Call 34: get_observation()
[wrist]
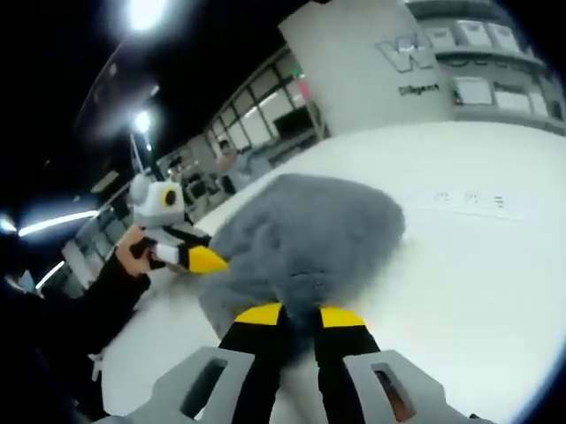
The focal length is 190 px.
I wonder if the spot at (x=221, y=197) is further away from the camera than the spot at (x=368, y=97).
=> Yes
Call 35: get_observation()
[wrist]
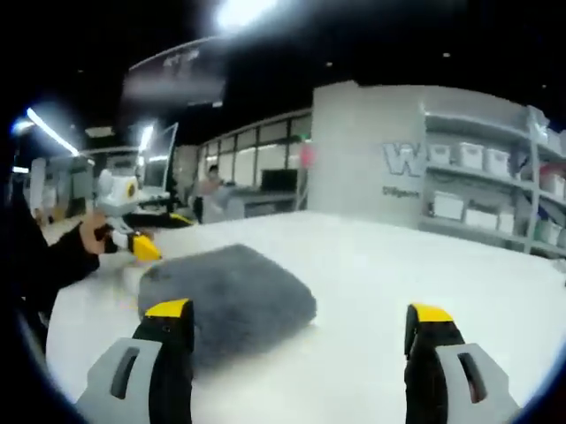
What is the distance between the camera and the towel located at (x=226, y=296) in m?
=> 0.18
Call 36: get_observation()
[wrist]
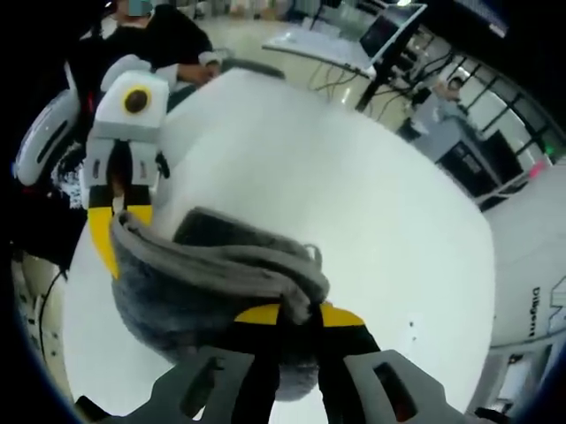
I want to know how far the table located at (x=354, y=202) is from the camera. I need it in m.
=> 0.31
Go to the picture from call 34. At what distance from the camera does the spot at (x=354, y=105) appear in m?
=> 2.48
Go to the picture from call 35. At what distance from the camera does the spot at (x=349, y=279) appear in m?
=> 0.35
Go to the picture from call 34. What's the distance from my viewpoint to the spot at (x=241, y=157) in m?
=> 2.41
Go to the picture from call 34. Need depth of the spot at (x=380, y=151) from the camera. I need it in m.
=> 0.45
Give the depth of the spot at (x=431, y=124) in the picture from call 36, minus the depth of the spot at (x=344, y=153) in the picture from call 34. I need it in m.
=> 1.07
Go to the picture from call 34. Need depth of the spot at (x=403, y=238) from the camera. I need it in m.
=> 0.17
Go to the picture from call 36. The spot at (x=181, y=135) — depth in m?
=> 0.27
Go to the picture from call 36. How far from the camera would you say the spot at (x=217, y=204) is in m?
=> 0.25
